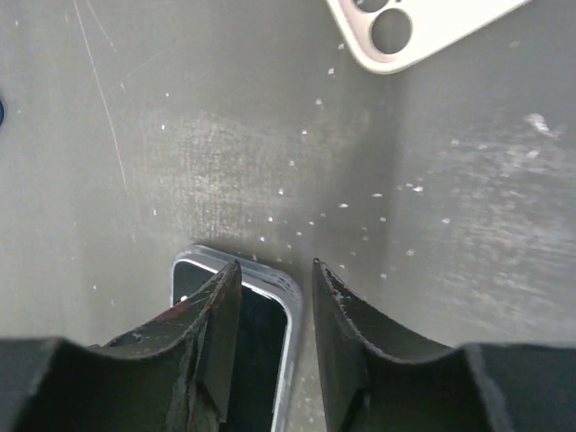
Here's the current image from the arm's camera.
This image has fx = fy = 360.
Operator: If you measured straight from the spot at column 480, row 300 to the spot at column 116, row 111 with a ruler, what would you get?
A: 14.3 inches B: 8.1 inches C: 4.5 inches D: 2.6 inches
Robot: B
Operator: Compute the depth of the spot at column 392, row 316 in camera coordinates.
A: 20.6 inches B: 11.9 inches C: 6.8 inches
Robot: C
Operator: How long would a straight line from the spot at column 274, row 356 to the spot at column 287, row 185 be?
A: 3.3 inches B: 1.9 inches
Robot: A
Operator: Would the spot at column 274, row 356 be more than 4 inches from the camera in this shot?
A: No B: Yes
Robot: B
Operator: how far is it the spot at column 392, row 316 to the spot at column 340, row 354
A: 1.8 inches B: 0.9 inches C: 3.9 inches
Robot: C
